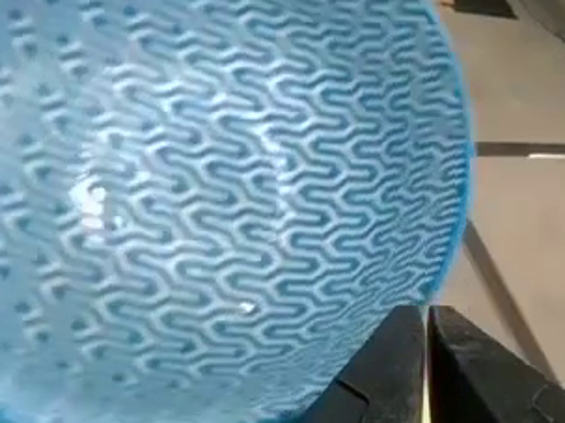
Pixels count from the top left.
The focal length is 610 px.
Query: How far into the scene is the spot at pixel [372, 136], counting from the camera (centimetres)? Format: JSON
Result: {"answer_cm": 15.3}
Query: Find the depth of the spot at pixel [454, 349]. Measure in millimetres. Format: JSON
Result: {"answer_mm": 83}
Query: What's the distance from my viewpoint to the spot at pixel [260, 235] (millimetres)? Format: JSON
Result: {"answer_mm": 150}
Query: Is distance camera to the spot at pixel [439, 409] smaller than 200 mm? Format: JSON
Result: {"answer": true}
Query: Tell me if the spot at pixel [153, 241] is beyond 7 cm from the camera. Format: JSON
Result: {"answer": true}
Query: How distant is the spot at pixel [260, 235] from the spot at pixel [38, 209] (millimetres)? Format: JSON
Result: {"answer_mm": 50}
